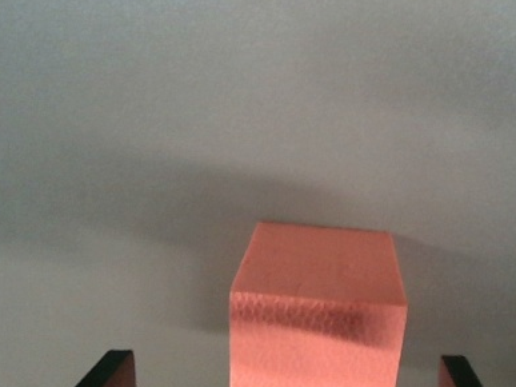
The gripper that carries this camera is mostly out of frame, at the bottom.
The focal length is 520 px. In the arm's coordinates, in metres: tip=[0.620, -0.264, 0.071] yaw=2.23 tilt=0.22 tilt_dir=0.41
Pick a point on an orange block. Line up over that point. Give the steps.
Orange block: pixel (316, 347)
Going straight down, the gripper lands at: (292, 351)
Gap right in the image: about 0.008 m
Gap up in the image: about 0.002 m
Image right, in the arm's axes = (cos(yaw), sin(yaw)) = (cos(2.23), sin(2.23)) = (-0.612, 0.790)
Image up, in the arm's axes = (-sin(yaw), cos(yaw)) = (-0.790, -0.612)
Move = gap right * image right + gap up * image up = 0.008 * (-0.612, 0.790) + 0.002 * (-0.790, -0.612) = (-0.006, 0.005) m
Goal = tip + move = (0.620, -0.264) + (-0.006, 0.005) = (0.614, -0.259) m
Length of the move = sqrt((-0.006)^2 + 0.005^2) = 0.008 m
Lined up before the move (within 0.02 m)? 0.008 < 0.02, so yes
